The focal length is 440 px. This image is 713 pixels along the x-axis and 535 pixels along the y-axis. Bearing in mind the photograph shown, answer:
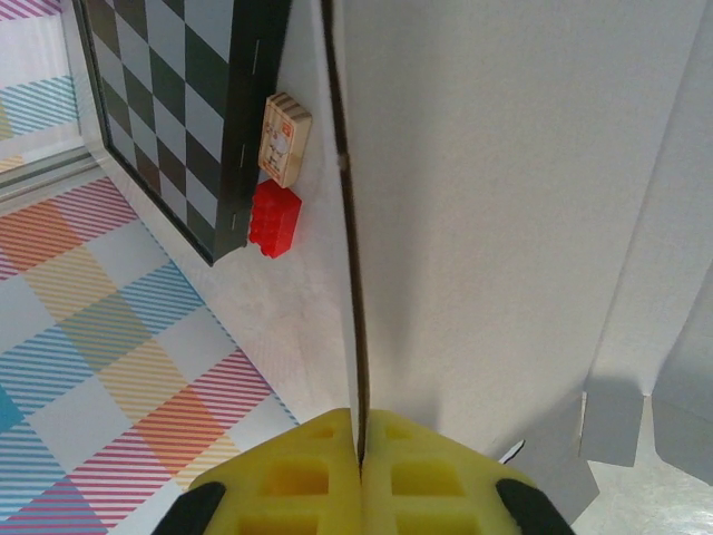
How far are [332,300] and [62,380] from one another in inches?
16.92

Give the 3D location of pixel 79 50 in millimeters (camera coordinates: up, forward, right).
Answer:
(241, 478, -299)

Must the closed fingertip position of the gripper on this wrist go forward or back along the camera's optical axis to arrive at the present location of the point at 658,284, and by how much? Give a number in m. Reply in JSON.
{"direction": "forward", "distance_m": 0.093}

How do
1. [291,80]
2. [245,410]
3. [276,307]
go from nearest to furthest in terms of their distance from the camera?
[291,80]
[276,307]
[245,410]

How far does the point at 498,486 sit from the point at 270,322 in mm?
456

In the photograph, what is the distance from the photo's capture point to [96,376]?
59.0 centimetres

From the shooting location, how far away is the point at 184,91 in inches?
11.39

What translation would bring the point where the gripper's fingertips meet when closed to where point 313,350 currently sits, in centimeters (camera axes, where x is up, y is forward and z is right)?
(-5.0, 36.5, -4.1)

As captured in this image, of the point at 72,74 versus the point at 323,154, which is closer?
the point at 323,154

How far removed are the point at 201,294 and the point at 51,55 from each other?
0.34 metres

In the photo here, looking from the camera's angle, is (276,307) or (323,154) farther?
(276,307)

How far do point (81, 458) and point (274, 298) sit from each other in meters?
0.35

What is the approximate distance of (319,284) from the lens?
38.2 centimetres

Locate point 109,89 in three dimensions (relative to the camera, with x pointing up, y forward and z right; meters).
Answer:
(0.154, 0.372, -0.207)

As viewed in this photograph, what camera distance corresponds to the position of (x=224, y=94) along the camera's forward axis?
10.24 inches

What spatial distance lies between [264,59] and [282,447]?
24.6cm

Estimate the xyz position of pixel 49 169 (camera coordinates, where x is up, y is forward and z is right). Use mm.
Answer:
(146, 641, -446)

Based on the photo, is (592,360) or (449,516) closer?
(449,516)

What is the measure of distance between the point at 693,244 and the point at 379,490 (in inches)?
6.83

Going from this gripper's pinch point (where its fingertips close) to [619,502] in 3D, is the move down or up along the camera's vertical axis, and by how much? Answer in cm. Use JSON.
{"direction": "down", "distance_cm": 10.8}

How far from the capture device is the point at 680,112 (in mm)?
152

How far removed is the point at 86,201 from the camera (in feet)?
2.20

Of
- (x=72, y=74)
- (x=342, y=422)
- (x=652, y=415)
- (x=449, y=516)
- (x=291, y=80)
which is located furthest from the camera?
(x=72, y=74)

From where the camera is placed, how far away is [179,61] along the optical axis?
0.27 metres

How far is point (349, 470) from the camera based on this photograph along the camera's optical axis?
6.7 cm

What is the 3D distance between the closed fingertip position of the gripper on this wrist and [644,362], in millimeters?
180

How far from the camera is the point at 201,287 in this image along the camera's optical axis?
0.60 metres
